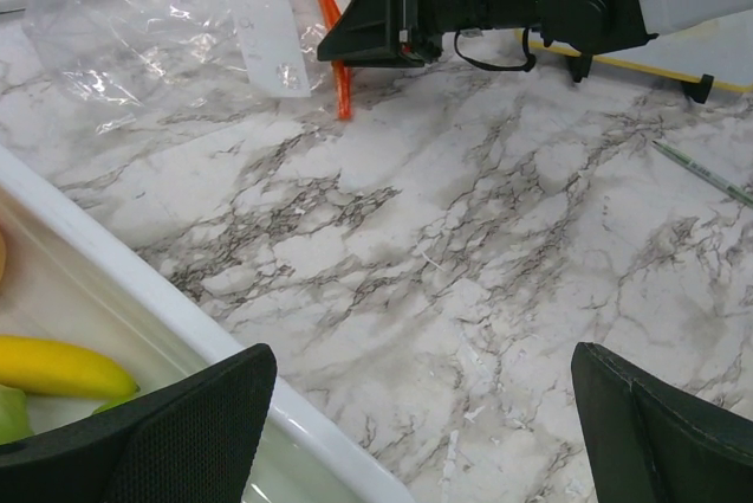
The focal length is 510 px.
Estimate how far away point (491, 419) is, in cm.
39.3
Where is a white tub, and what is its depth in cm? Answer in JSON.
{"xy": [162, 328], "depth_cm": 23.8}
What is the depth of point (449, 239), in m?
0.456
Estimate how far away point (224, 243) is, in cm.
41.2
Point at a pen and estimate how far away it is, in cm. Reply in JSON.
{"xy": [670, 153], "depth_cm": 55.8}
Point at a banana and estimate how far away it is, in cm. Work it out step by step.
Location: (37, 366)
Edges: (36, 393), (41, 340)
Apparent span = sqrt((41 - 36)^2 + (393 - 340)^2) = 53 px
True span: about 3.3 cm
Distance from the camera = focal length * true span / apparent span = 510 * 3.3 / 53 = 31.8 cm
